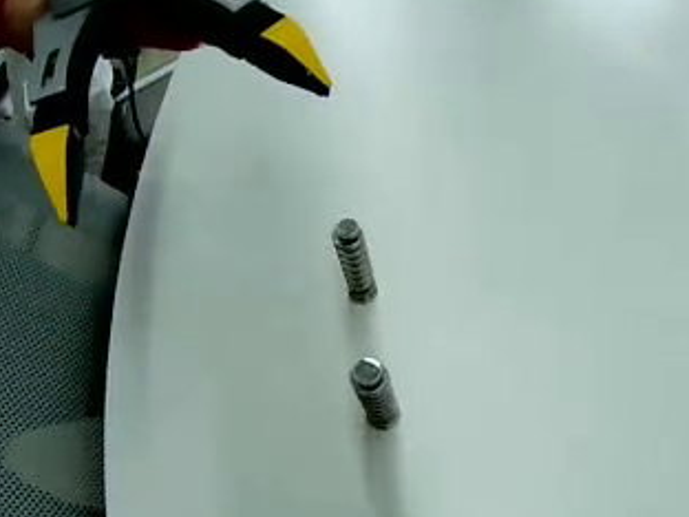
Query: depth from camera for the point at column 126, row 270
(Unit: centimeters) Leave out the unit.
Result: 32.3
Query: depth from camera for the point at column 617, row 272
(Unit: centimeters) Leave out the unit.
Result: 25.1
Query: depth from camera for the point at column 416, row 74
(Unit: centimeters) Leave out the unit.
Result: 40.6
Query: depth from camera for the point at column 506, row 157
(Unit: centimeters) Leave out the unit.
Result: 32.1
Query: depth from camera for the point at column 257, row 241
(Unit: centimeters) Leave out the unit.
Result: 31.1
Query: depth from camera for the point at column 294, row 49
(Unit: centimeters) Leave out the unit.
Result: 21.7
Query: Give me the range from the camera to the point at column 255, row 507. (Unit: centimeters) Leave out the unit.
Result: 20.8
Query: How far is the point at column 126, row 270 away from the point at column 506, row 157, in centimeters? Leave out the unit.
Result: 28.6
